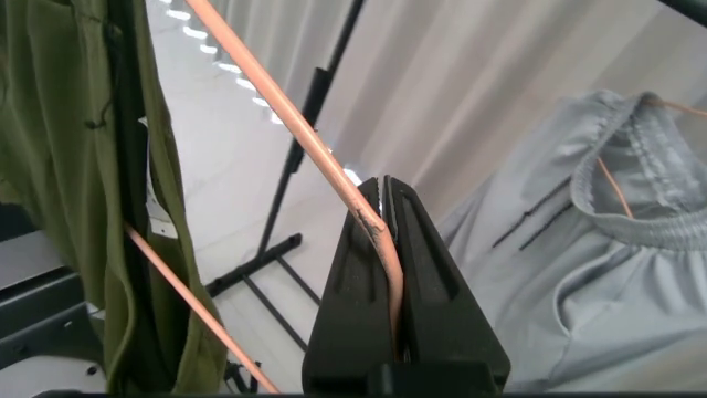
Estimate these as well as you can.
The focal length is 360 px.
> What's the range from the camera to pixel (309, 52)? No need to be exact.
The depth of pixel (309, 52) is 1547 millimeters.
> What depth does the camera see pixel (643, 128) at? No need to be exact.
Relative to the camera, pixel (643, 128) sits at a depth of 484 millimeters.
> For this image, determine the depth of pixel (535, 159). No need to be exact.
Looking through the camera, pixel (535, 159) is about 629 millimeters away.
